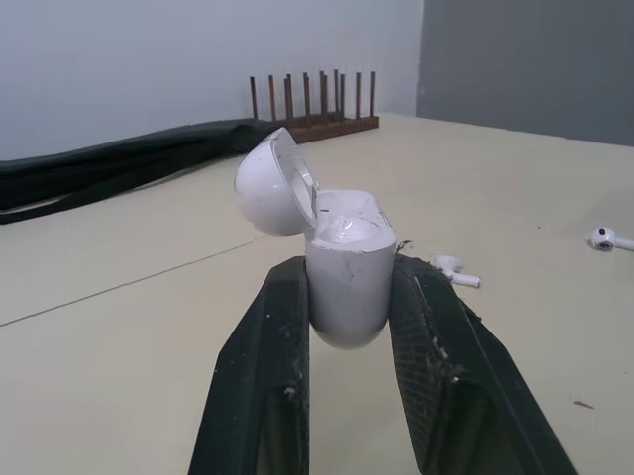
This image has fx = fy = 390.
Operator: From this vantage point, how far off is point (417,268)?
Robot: 8.4 centimetres
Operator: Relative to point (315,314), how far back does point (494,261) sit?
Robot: 17.8 centimetres
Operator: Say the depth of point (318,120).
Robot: 69.3 centimetres
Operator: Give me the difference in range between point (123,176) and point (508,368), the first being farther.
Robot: 39.0 centimetres
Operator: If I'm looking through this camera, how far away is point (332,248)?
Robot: 8.0 centimetres
